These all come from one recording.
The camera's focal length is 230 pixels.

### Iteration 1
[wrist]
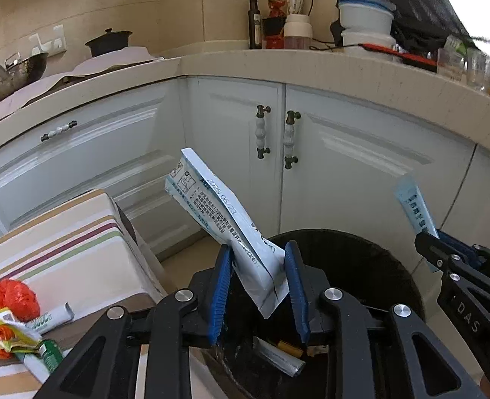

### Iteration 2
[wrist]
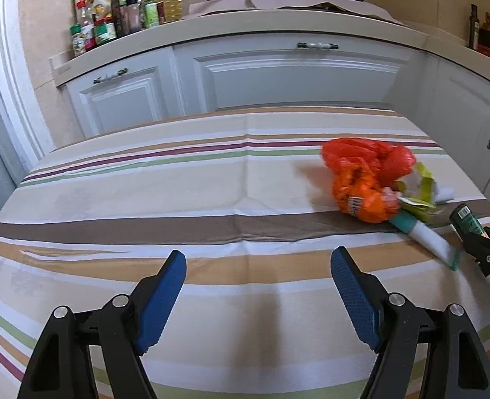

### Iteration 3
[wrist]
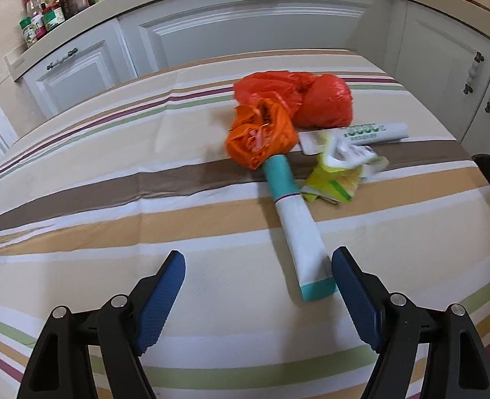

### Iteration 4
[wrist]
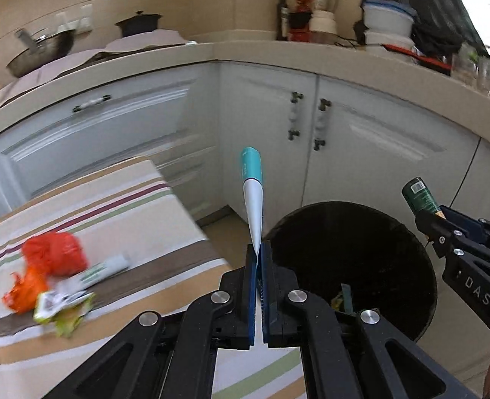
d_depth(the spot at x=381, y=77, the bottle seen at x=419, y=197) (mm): 138
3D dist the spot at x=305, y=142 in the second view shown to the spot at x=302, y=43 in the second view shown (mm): 422
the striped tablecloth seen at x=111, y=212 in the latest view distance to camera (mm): 266
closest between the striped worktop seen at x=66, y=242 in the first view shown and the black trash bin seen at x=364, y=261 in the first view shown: striped worktop
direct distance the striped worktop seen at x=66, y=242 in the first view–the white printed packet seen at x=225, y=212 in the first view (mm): 266
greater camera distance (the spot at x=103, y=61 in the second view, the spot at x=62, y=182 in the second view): spot at x=103, y=61 in the second view
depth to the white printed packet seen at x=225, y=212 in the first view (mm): 118
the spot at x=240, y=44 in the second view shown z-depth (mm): 512
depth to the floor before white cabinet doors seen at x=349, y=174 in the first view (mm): 368
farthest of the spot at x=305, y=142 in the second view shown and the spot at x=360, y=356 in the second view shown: spot at x=305, y=142 in the second view shown
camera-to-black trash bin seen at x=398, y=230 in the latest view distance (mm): 325
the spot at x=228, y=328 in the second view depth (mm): 128
